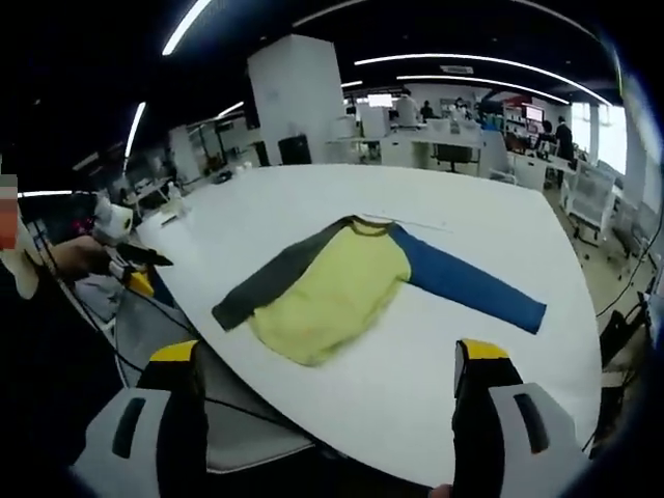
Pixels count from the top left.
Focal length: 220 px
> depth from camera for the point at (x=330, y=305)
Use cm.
About 39.5 cm.
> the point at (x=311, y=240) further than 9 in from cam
Yep.
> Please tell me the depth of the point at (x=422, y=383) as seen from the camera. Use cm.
24.9 cm, roughly.
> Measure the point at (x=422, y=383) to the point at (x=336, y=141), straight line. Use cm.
My estimate is 285.5 cm.
